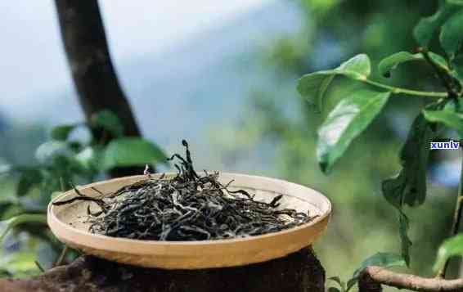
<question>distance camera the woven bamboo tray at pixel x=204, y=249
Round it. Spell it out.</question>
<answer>thirty-one inches</answer>
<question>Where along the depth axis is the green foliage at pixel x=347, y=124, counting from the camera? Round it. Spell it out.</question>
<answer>thirty inches</answer>
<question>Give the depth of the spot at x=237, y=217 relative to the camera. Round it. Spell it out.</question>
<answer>thirty-four inches</answer>
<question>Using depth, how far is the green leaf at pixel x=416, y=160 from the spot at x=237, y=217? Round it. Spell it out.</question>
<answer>seven inches</answer>
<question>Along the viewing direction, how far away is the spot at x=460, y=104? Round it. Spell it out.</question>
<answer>thirty-one inches</answer>
